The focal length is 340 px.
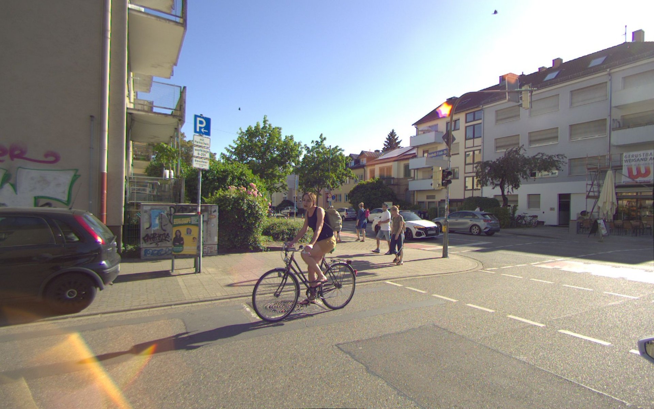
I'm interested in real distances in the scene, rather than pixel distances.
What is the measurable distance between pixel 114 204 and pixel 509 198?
34.2 meters

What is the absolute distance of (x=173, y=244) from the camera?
740 cm

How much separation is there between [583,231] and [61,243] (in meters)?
26.1

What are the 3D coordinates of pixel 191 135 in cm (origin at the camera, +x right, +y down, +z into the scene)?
(-305, -151, 742)

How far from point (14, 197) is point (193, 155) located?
4347 mm

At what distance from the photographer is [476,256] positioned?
11158 mm

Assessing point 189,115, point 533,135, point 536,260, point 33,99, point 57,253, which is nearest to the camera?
point 57,253

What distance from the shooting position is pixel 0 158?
7.58 meters

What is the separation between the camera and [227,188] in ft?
34.4

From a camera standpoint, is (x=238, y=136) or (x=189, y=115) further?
(x=238, y=136)

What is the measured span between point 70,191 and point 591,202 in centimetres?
3341

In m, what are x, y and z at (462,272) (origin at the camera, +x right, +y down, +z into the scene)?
(3.26, 1.54, 8.25)

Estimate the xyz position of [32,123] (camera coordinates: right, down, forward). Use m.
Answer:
(-6.95, -1.87, 7.86)

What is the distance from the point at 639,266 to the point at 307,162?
38.0m

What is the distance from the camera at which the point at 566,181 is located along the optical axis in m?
28.8

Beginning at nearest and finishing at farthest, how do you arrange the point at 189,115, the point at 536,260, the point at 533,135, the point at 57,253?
1. the point at 57,253
2. the point at 189,115
3. the point at 536,260
4. the point at 533,135

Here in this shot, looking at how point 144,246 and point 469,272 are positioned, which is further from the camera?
point 144,246

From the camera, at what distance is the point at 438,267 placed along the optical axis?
8842 millimetres

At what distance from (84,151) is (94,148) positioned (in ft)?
0.74

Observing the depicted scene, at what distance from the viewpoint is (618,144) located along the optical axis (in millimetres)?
25714

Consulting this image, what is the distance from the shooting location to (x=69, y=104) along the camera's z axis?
8196 mm

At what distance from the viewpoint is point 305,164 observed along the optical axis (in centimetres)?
4630

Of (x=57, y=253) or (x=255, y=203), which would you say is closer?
(x=57, y=253)
